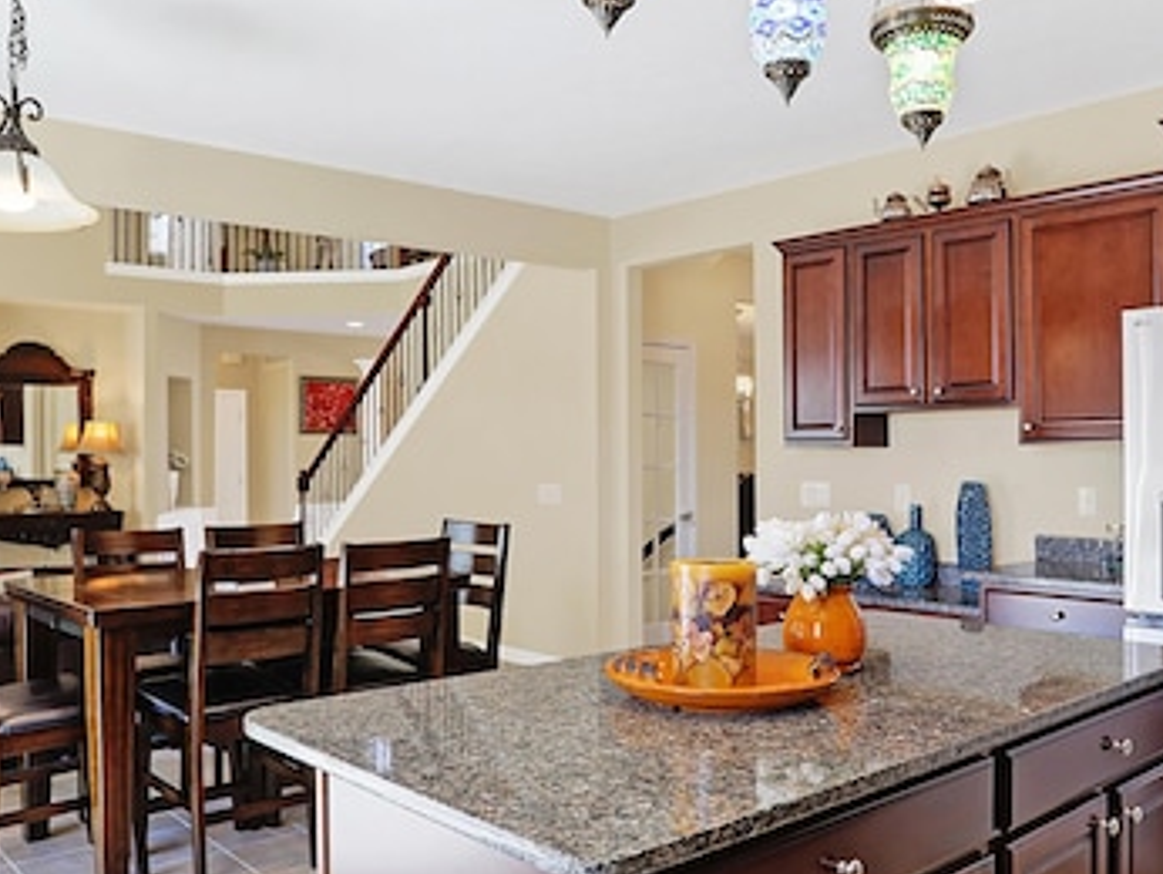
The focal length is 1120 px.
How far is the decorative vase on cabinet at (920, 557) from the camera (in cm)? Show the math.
Edge pixels: (917, 503), (919, 599)
Actual size ≈ 40.3 cm
Apparent size = √((919 − 917)² + (599 − 503)²) = 96 px
Distance from the camera = focal length × actual size ÷ apparent size = 1120 × 40.3 ÷ 96 = 470.2 cm
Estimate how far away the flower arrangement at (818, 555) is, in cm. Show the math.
Edge pixels: (753, 566), (908, 546)
Actual size ≈ 30.5 cm
Apparent size = √((908 − 753)² + (566 − 546)²) = 156 px
Distance from the camera = focal length × actual size ÷ apparent size = 1120 × 30.5 ÷ 156 = 219.0 cm
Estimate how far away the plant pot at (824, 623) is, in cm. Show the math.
Edge pixels: (843, 585), (843, 672)
Actual size ≈ 17.0 cm
Apparent size = 672 − 585 = 87 px
Distance from the camera = focal length × actual size ÷ apparent size = 1120 × 17.0 ÷ 87 = 218.9 cm
